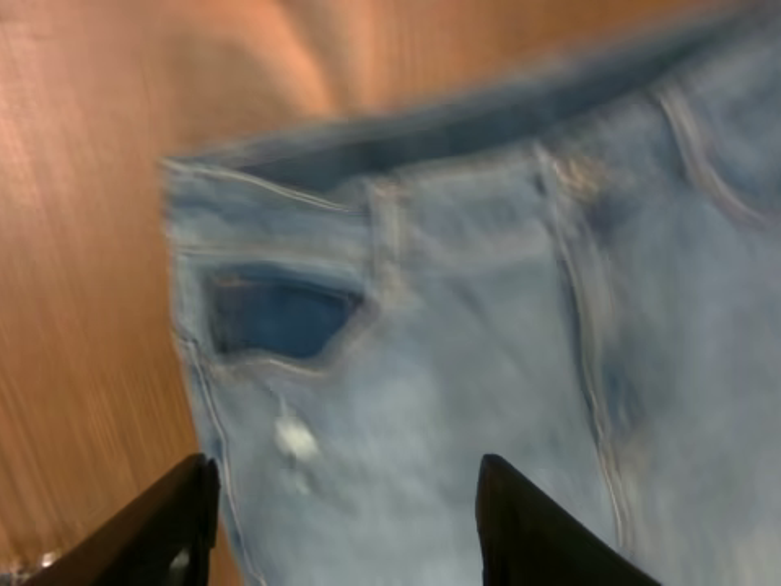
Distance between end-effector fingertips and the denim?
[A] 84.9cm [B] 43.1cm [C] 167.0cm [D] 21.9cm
[D]
